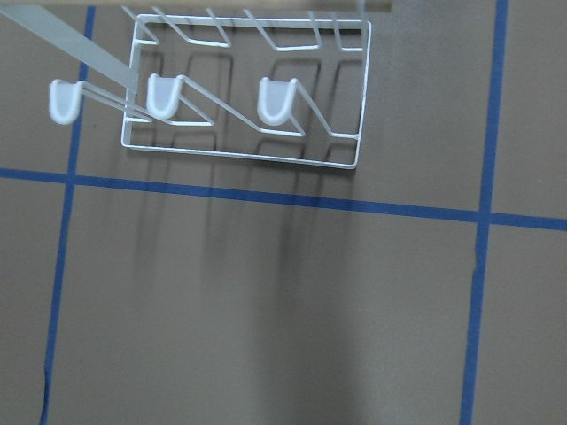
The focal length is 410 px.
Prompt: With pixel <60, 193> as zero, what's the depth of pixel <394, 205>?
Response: -57 mm

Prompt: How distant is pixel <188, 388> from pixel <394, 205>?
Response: 259 mm

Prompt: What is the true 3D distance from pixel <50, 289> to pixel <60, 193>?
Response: 100 mm

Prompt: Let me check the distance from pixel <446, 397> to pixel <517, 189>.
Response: 190 mm

